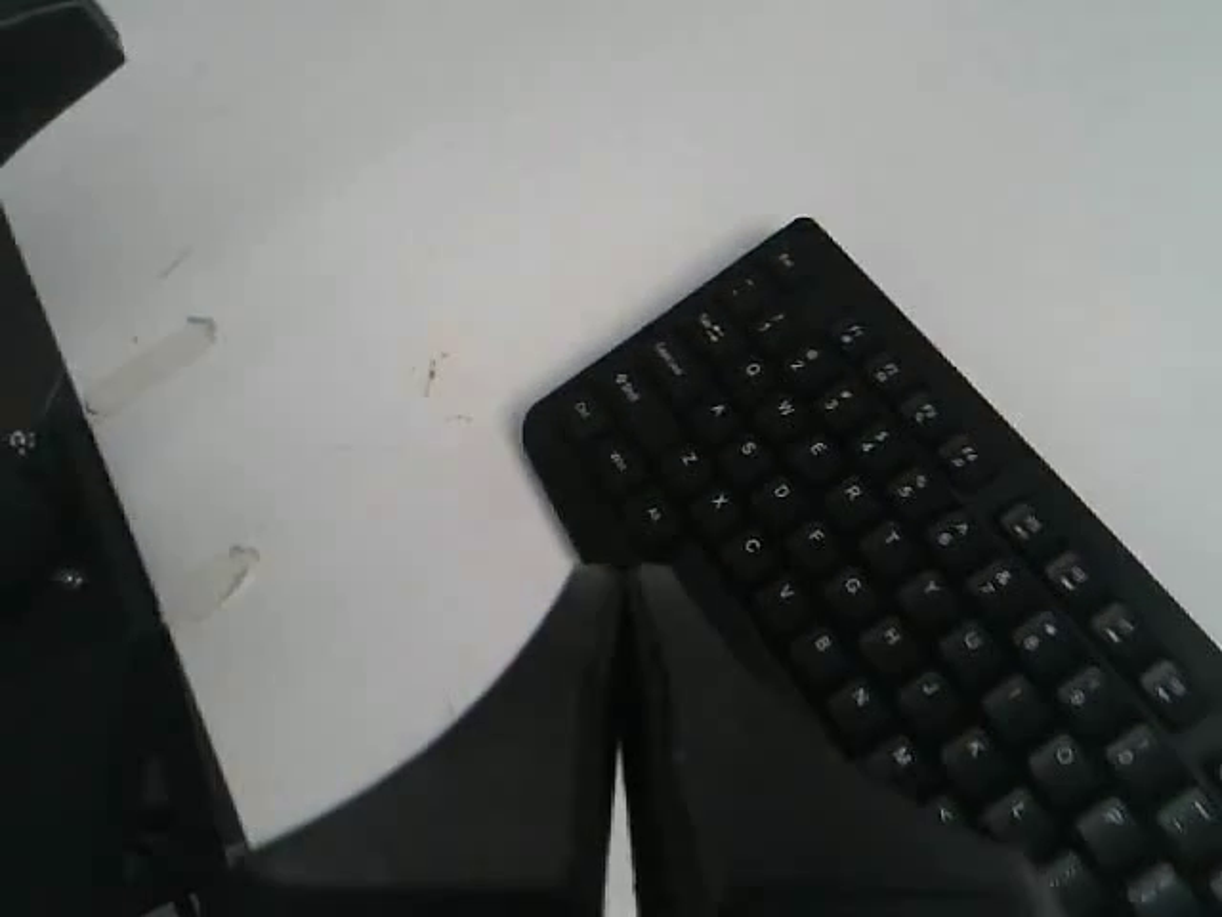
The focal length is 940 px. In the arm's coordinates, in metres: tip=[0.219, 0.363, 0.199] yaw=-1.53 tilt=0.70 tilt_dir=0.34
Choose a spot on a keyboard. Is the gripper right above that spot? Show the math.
Keyboard: pixel (898, 533)
Spot straight below the gripper: (749, 712)
Error right in the picture ≈ 0.050 m
Error up in the picture ≈ 0.055 m
Picture right, in the arm's axes = (cos(yaw), sin(yaw)) = (cos(-1.53), sin(-1.53)) = (0.041, -0.999)
Picture up, in the arm's axes = (-sin(yaw), cos(yaw)) = (0.999, 0.041)
Move = error right × picture right + error up × picture up = 0.050 × (0.041, -0.999) + 0.055 × (0.999, 0.041) = (0.057, -0.048) m
Goal = tip + move = (0.219, 0.363) + (0.057, -0.048) = (0.276, 0.315) m
Length of the move = √(0.057² + (-0.048)²) = 0.075 m
Lined up (within 0.02 m)? 0.075 ≥ 0.02, so no
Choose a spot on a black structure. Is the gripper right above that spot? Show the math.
Black structure: pixel (77, 633)
Spot straight below the gripper: (749, 712)
Error right in the picture ≈ -0.259 m
Error up in the picture ≈ 0.028 m
Picture right, in the arm's axes = (cos(yaw), sin(yaw)) = (cos(-1.53), sin(-1.53)) = (0.041, -0.999)
Picture up, in the arm's axes = (-sin(yaw), cos(yaw)) = (0.999, 0.041)
Move = error right × picture right + error up × picture up = -0.259 × (0.041, -0.999) + 0.028 × (0.999, 0.041) = (0.017, 0.260) m
Goal = tip + move = (0.219, 0.363) + (0.017, 0.260) = (0.236, 0.623) m
Length of the move = √(0.017² + 0.260²) = 0.261 m
Lined up (within 0.02 m)? 0.261 ≥ 0.02, so no
